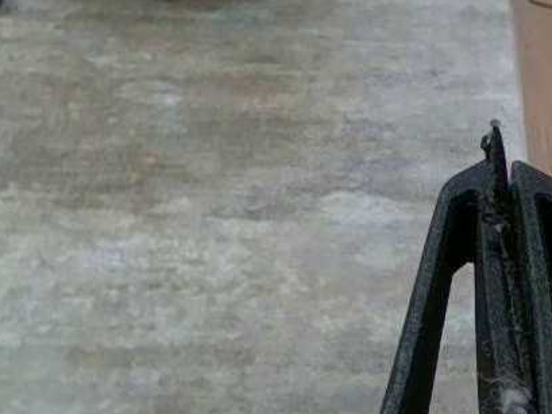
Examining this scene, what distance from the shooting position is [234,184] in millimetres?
1629

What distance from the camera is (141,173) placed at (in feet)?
5.499

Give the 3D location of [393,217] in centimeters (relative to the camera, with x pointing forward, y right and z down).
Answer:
(152.8, 21.1, 2.2)

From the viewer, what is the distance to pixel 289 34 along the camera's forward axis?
6.349 feet

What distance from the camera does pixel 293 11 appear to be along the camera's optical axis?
1998mm

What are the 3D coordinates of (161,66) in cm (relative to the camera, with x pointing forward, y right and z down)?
(189.8, -22.9, -28.9)

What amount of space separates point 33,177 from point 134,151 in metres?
0.185

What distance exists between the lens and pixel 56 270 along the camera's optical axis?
5.017 feet

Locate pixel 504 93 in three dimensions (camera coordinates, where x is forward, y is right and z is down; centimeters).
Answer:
(173.7, 46.8, -23.0)

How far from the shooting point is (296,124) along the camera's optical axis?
173.0 centimetres

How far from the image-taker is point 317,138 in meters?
1.693

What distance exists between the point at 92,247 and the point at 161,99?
0.396 meters

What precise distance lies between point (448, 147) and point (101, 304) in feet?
2.248

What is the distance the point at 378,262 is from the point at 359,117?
0.376m

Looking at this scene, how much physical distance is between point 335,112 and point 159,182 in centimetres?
36.9

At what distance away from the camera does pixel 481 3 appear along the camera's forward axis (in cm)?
195.8

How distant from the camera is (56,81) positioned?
6.207ft
